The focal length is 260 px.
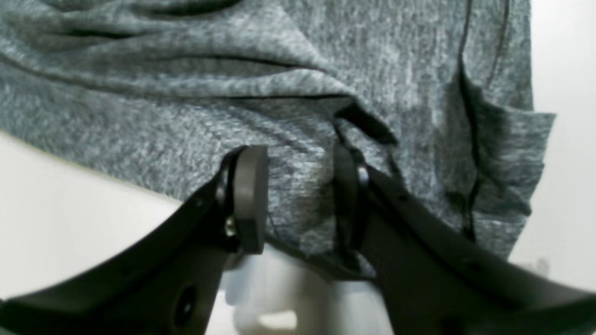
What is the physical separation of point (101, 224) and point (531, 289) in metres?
0.16

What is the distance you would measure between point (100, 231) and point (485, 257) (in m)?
0.16

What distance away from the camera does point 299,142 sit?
4.48 inches

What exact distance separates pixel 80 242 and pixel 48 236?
17 mm

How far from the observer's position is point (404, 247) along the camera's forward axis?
6.7 cm

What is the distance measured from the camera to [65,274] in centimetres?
13.0

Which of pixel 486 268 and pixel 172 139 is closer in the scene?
pixel 486 268

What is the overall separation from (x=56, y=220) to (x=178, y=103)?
89 millimetres

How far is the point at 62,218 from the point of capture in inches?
5.02

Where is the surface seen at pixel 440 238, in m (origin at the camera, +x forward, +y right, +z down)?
(0.061, 0.034, 0.017)

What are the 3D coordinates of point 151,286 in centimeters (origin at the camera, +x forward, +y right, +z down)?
(5.4, -3.1, 2.5)

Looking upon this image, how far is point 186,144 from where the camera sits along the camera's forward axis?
0.375ft

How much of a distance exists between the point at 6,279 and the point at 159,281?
14.8 centimetres

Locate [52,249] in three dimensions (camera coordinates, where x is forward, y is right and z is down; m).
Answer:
(0.129, -0.126, 0.042)

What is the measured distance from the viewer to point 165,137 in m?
0.11

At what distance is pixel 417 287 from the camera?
0.06 meters

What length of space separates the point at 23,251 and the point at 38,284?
0.73 inches

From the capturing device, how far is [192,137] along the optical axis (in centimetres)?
11.4

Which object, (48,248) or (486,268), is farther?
(48,248)

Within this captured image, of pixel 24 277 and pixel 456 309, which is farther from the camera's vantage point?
pixel 24 277

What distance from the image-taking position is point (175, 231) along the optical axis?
0.07 metres
